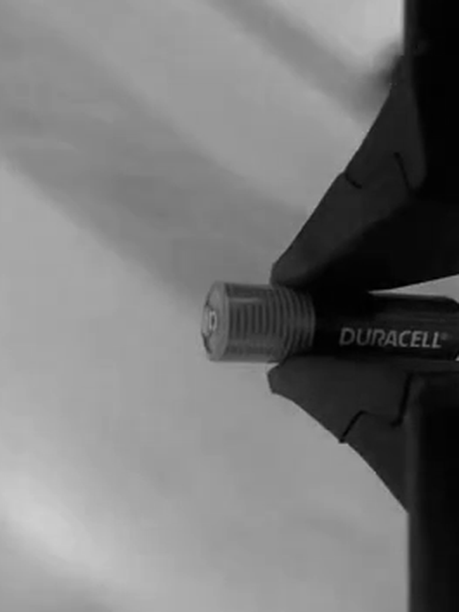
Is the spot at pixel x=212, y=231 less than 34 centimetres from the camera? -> yes
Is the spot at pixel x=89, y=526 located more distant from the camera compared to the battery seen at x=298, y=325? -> yes
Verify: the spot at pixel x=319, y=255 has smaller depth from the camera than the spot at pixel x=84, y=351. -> yes
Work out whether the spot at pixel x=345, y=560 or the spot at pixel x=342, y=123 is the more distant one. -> the spot at pixel x=342, y=123
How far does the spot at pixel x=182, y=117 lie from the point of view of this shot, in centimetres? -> 19.9 centimetres
